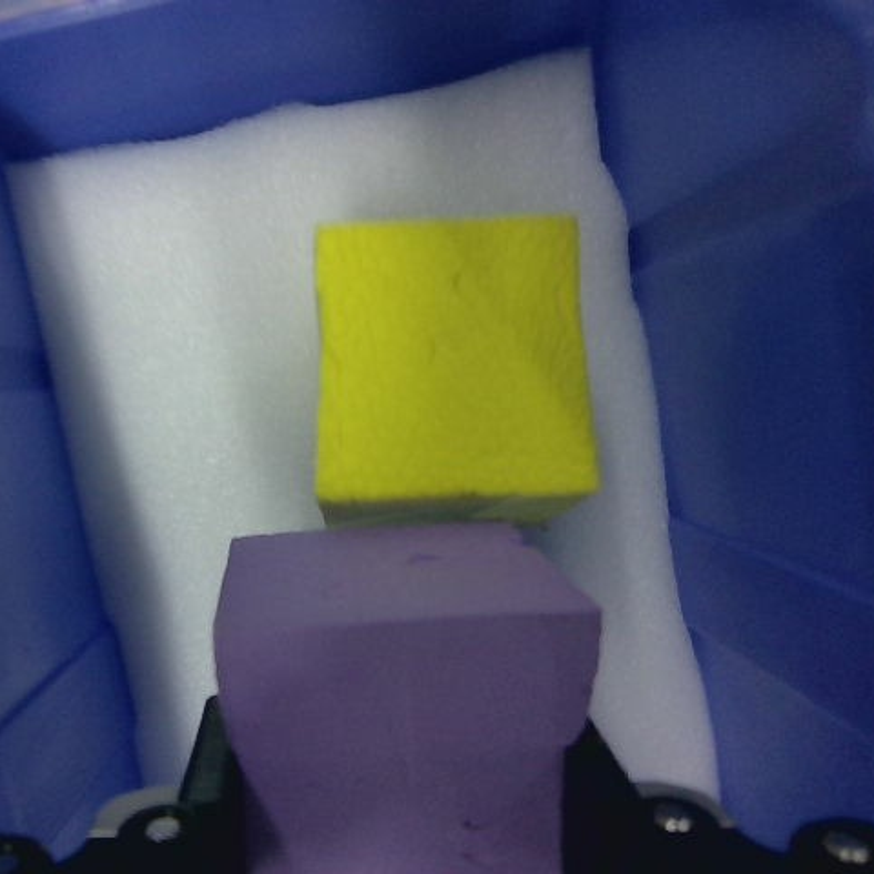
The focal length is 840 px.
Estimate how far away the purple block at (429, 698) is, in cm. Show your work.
True span ~ 5.4 cm
Opposite edges: (221, 698), (587, 698)
Span in pixels = 587 - 221 = 366 px
Depth = focal length * true span / span in pixels = 840 * 5.4 / 366 = 12.4 cm
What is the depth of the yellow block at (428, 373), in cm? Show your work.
True span ~ 5.8 cm
Opposite edges: (323, 378), (585, 367)
Span in pixels = sqrt((585 - 323)**2 + (378 - 367)**2) = 262 px
Depth = focal length * true span / span in pixels = 840 * 5.8 / 262 = 18.6 cm
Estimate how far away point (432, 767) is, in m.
0.124
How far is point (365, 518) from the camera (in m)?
0.200
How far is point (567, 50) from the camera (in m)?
0.237
